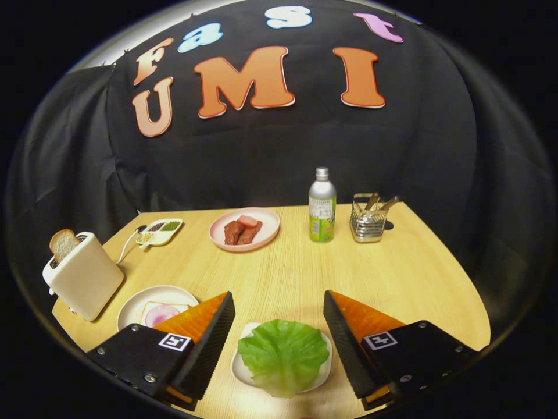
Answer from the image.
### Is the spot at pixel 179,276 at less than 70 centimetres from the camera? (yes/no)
yes

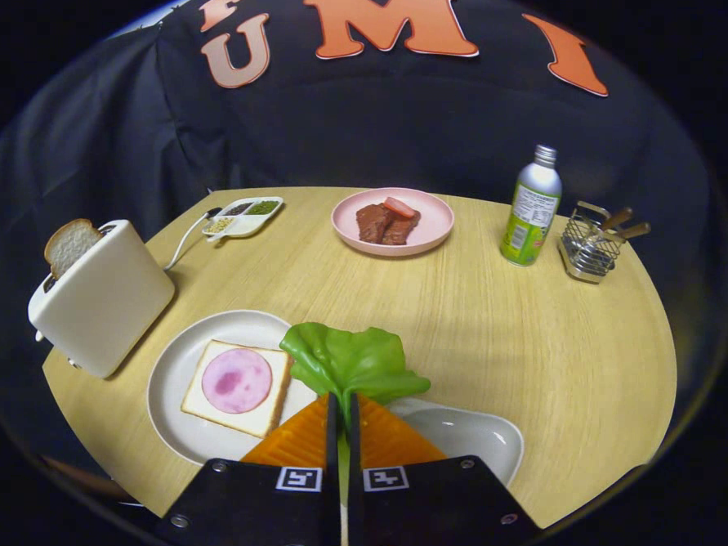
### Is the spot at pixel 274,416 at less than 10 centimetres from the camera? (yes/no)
no

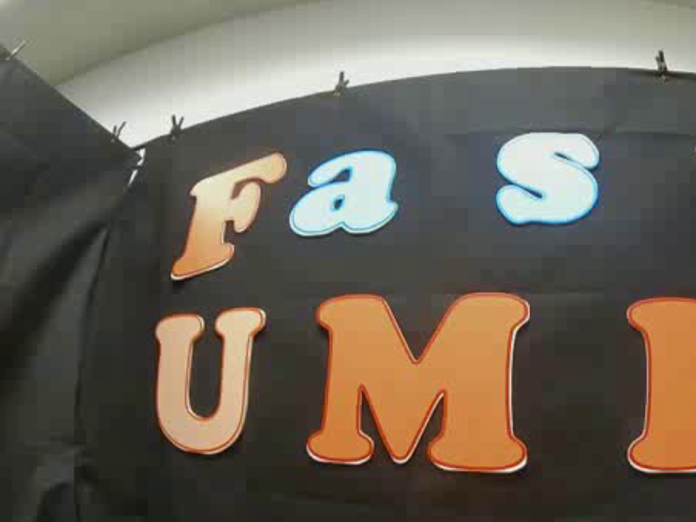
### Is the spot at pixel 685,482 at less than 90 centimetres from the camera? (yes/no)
yes

